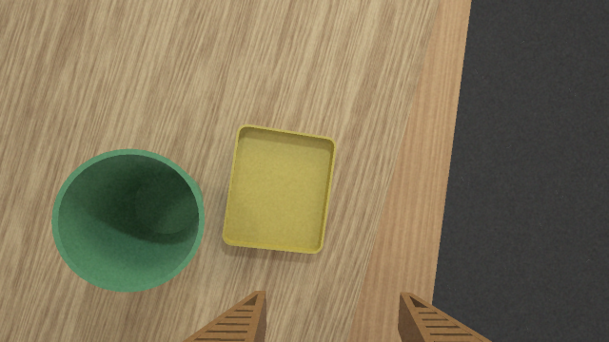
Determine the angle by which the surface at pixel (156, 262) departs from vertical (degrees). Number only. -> 7
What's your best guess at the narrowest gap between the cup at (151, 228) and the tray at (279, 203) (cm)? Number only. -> 1.7
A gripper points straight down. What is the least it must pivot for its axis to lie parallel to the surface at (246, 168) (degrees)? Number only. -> 90
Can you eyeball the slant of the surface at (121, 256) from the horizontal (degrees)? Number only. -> 83
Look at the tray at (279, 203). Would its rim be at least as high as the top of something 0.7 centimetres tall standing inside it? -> Yep
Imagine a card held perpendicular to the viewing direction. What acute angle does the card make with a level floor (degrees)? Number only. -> 9
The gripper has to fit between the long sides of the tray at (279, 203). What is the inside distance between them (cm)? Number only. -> 7.7
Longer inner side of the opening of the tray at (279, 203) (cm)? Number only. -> 9.2
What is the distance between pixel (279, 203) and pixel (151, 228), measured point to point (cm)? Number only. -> 10.1
